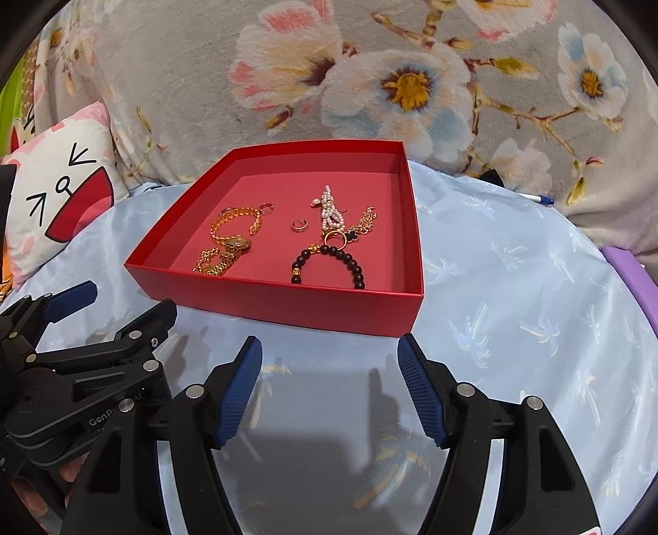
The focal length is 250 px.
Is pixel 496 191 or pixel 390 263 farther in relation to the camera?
pixel 496 191

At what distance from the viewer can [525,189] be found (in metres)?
0.31

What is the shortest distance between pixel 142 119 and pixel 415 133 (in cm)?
50.7

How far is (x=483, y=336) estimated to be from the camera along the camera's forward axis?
6.46 inches

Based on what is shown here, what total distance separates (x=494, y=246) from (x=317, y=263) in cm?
18.2

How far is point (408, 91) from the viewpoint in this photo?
0.26 m

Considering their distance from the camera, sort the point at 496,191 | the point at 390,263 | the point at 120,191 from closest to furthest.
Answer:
the point at 390,263 < the point at 496,191 < the point at 120,191

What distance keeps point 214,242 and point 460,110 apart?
36.3 cm

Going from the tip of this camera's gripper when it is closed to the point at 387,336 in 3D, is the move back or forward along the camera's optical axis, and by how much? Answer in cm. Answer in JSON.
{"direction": "forward", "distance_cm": 3.9}

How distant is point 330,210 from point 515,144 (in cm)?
31.1

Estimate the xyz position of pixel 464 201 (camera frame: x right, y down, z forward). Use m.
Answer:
(0.159, -0.089, 0.265)

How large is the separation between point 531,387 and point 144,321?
0.813ft

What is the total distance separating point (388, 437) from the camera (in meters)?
0.12

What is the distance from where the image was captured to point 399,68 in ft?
0.79

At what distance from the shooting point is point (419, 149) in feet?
1.10

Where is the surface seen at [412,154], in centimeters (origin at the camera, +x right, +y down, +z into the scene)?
(12.5, -18.6, 34.4)

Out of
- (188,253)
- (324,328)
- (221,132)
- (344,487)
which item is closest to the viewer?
(344,487)

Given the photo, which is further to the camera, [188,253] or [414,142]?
[414,142]

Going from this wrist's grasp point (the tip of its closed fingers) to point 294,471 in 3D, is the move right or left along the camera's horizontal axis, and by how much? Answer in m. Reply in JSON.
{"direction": "left", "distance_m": 0.020}

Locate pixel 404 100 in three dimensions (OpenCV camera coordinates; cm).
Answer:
(10.1, -24.0, 27.6)

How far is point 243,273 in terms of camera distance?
0.719 ft

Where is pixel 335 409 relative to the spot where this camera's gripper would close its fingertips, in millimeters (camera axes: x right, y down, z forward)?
(2, 41, 5)

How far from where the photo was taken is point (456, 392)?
0.07 metres

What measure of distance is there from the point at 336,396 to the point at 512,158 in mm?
409

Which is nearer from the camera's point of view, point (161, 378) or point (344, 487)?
point (161, 378)

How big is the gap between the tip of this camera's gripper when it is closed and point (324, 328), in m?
0.04

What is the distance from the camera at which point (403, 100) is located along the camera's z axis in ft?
0.91
